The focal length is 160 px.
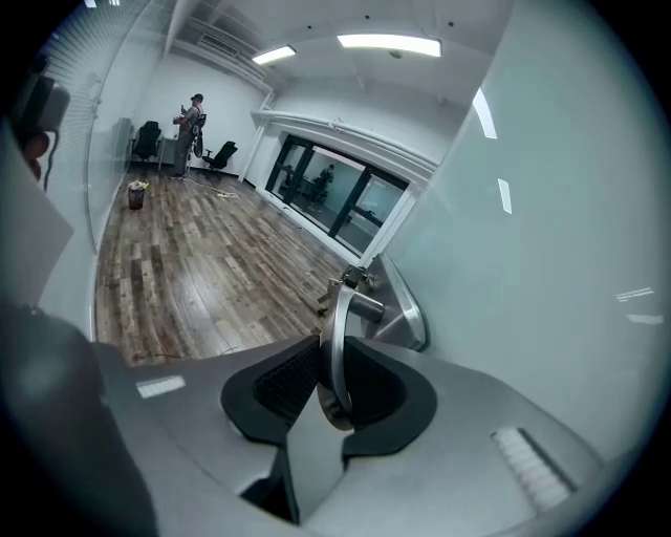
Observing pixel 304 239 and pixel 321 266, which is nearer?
pixel 321 266

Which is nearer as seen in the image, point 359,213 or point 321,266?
point 321,266

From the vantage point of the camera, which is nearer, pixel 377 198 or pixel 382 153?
pixel 382 153

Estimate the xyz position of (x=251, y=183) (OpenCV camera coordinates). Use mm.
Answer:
(-2403, -2226, 3829)

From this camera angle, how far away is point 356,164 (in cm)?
275.5

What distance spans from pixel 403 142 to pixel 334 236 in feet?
6.835

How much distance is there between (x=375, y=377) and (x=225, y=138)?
16.714ft

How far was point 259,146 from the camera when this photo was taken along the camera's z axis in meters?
3.458

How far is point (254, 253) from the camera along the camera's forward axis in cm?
177.6

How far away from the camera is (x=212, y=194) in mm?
2363

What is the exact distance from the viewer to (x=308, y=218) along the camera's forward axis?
11.146 ft

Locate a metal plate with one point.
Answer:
[405,305]

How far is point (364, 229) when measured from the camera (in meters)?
2.984

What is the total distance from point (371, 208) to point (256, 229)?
2028mm

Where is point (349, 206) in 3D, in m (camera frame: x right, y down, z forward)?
(0.242, -1.101, 2.967)

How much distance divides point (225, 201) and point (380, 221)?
2841 mm

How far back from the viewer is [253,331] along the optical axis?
104.8cm

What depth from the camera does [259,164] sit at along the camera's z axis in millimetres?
3583
